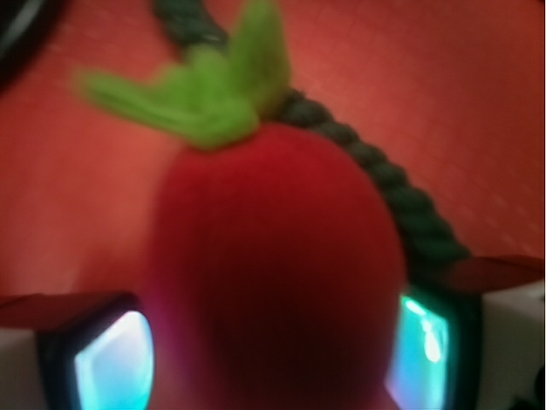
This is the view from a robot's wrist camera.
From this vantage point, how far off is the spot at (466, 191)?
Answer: 81 millimetres.
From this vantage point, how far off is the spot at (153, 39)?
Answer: 78 millimetres.
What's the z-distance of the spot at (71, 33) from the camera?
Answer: 77 millimetres.
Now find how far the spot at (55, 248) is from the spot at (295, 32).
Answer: 92 millimetres.
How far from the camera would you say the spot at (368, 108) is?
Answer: 81 millimetres.
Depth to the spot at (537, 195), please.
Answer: 82 millimetres.
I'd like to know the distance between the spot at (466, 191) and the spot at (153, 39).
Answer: 102 millimetres.
